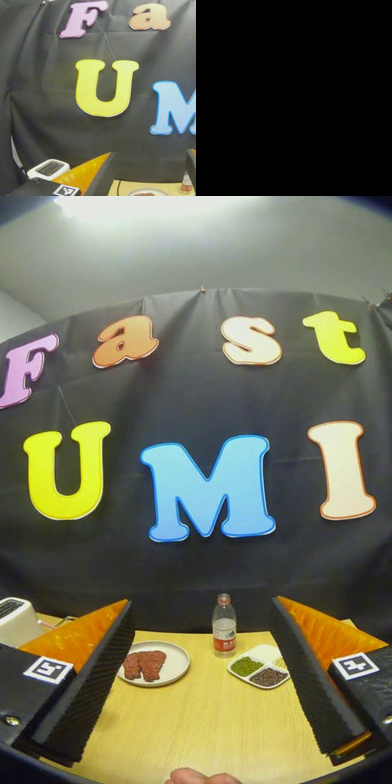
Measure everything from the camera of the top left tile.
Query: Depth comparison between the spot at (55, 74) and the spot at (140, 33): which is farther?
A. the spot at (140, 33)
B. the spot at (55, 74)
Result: B.
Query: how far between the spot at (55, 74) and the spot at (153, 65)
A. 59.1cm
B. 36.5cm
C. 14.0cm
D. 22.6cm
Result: A.
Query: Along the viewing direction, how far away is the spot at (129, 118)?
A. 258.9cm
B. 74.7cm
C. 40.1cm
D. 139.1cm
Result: B.
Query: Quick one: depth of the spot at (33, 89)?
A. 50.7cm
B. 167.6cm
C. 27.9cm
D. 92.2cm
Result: D.
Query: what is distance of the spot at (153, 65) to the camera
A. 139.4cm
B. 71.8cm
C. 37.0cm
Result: B.
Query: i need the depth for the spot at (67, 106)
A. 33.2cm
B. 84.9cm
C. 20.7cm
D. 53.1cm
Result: B.
